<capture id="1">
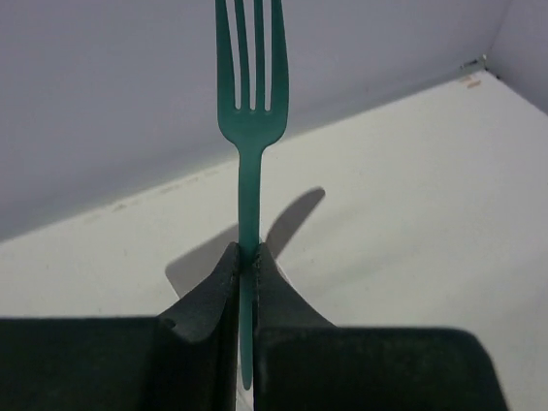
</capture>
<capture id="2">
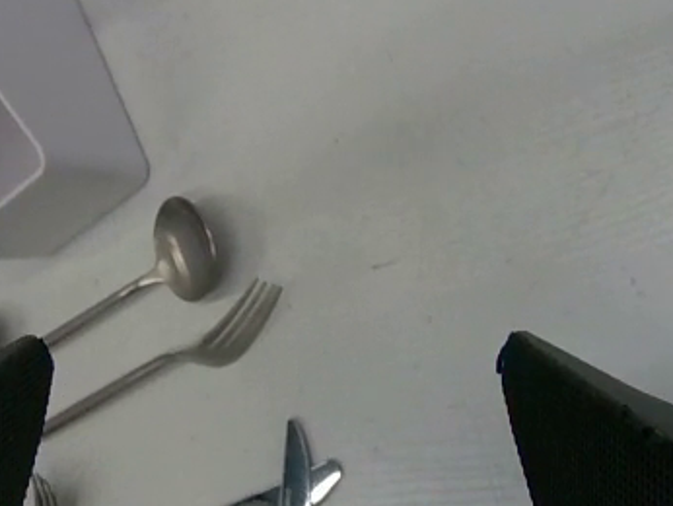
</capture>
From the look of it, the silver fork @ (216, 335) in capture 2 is 36cm from the camera.
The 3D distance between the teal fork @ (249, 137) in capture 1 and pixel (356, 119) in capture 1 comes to 54cm.
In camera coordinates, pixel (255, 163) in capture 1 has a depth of 13cm.
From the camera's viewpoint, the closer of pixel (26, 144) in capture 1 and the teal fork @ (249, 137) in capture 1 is the teal fork @ (249, 137) in capture 1.
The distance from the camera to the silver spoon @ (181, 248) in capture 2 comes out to 34cm.
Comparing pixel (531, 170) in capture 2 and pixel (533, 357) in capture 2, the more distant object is pixel (531, 170) in capture 2.
